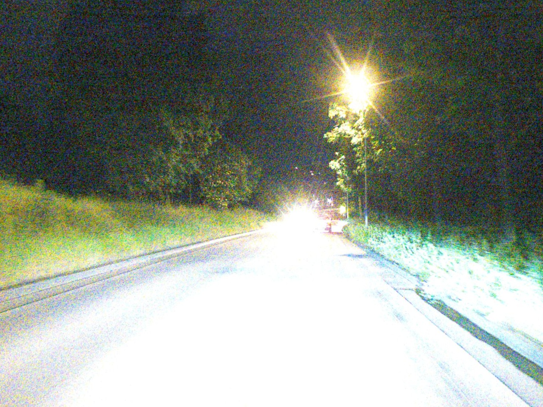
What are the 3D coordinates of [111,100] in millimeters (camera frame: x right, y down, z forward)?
(-7125, -4414, 31385)

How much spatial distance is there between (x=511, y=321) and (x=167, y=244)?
19292mm

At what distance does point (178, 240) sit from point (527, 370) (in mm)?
22692

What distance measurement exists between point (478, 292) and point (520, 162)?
2024cm

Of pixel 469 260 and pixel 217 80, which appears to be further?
pixel 217 80

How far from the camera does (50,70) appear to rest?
35.1 meters

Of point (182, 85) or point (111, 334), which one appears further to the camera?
point (182, 85)

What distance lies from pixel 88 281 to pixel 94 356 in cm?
862

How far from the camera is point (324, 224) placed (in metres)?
59.7

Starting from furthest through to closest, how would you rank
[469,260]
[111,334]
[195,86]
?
[195,86]
[469,260]
[111,334]

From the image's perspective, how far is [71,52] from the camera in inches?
1367

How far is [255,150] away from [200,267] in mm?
43085

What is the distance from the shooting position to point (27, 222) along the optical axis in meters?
16.5

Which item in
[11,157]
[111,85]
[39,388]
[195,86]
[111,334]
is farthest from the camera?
[11,157]

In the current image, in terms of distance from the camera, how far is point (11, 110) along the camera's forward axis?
65.6m

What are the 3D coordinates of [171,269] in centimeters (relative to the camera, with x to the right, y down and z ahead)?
(-275, 175, 1923)

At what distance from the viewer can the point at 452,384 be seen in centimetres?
615

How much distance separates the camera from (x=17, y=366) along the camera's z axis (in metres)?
6.95

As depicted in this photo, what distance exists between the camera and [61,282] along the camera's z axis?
14.7 m

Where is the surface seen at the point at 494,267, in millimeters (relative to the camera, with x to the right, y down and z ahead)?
(3344, 914, 10099)

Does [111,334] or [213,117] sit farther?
[213,117]

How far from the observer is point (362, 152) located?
4401 centimetres

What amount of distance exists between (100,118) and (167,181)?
202 inches
